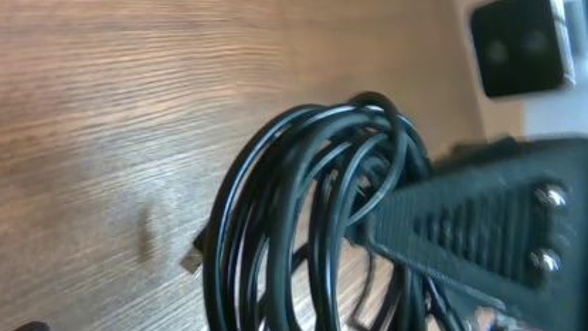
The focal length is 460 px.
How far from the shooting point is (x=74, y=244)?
0.207m

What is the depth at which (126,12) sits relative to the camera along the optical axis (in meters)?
0.249

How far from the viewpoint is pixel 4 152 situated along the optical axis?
0.190 meters

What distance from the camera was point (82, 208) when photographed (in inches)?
8.37

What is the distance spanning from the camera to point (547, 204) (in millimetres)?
148

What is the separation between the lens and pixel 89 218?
214mm

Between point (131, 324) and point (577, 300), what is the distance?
0.192 meters

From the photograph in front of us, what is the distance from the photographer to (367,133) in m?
0.137

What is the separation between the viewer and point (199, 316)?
0.839ft

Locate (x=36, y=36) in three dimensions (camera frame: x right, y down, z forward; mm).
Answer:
(-118, -59, 208)

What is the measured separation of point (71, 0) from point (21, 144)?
0.256ft

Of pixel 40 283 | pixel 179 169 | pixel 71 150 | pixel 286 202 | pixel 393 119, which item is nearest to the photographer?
pixel 286 202

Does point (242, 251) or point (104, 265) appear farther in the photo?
point (104, 265)

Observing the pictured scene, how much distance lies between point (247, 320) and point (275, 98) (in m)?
0.238

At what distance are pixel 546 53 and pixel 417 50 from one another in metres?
0.409

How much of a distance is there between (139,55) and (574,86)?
0.207 m

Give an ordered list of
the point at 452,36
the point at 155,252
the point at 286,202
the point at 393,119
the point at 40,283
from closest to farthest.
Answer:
the point at 286,202 < the point at 393,119 < the point at 40,283 < the point at 155,252 < the point at 452,36

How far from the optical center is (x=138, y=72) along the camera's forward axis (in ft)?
0.816

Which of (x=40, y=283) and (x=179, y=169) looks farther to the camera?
(x=179, y=169)

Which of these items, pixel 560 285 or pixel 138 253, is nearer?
pixel 560 285

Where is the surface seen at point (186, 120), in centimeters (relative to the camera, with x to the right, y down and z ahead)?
(-6.3, -2.6, 27.1)

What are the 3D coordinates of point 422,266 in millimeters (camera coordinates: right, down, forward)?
(40, 32, 142)

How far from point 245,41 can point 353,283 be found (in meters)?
0.214
